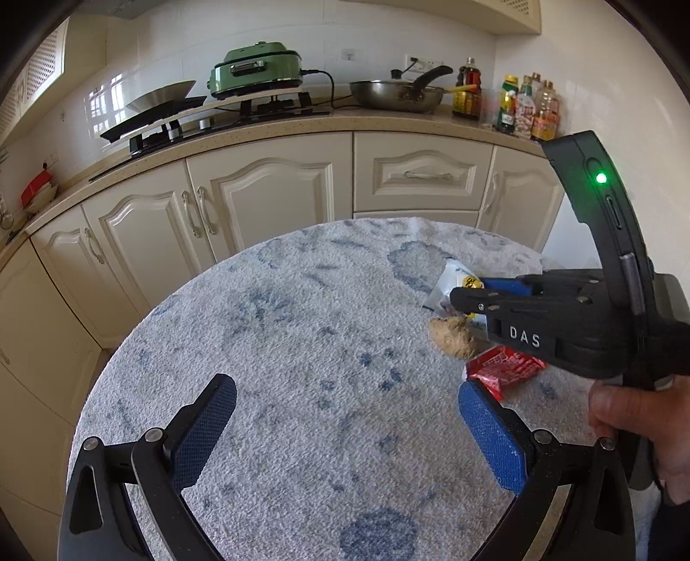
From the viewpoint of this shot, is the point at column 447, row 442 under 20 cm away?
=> yes
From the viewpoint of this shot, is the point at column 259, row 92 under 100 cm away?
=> yes
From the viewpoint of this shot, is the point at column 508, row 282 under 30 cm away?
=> yes
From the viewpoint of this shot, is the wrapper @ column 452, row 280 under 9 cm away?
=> no
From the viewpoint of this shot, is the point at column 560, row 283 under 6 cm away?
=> no
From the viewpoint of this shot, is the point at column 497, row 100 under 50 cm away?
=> no
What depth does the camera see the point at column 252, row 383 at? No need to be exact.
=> around 16 cm
